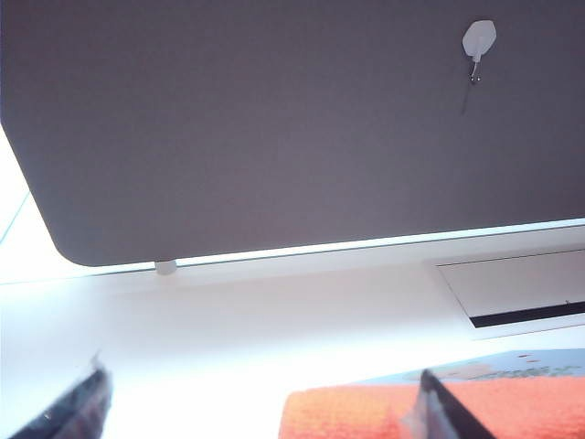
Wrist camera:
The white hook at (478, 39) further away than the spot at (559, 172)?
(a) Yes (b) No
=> (b)
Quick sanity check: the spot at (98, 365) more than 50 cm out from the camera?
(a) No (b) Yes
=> (a)
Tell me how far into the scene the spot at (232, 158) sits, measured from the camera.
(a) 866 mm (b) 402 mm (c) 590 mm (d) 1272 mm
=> (b)
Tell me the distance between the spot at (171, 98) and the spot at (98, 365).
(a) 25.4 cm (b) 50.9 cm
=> (a)
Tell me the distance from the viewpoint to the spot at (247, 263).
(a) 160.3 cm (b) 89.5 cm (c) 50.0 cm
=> (c)
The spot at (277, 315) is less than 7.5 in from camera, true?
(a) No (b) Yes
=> (a)
